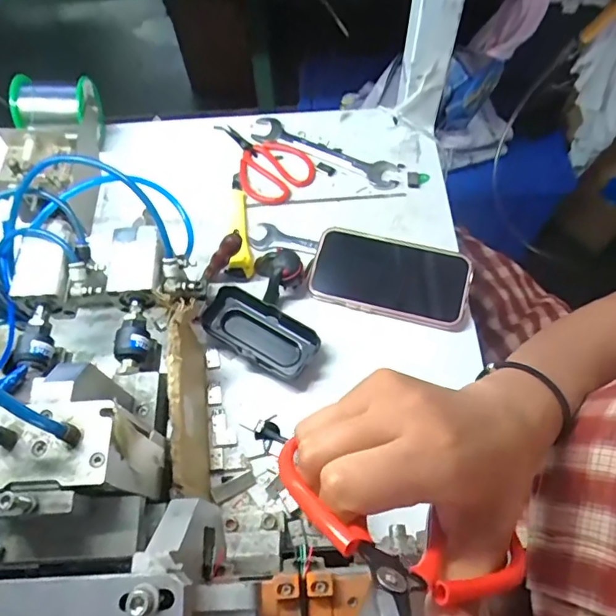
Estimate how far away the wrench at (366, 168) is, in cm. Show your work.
Opposite edges: (253, 133), (397, 186)
Actual size across the line of sight ≈ 17.5 cm
Size in the image = √((397 − 253)² + (186 − 133)²) = 153 px
Focal length ≈ 490 px
Distance = focal length × actual size ÷ size in the image = 490 × 17.5 ÷ 153 = 56.0 cm
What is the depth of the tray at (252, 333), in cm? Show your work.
Opposite edges: (210, 303), (309, 361)
Actual size across the line of sight ≈ 10.7 cm
Size in the image = √((309 − 210)² + (361 − 303)²) = 115 px
Distance = focal length × actual size ÷ size in the image = 490 × 10.7 ÷ 115 = 45.6 cm
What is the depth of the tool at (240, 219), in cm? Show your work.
Opposite edges: (237, 173), (237, 270)
Actual size across the line of sight ≈ 10.2 cm
Size in the image = 270 − 173 = 97 px
Distance = focal length × actual size ÷ size in the image = 490 × 10.2 ÷ 97 = 51.5 cm
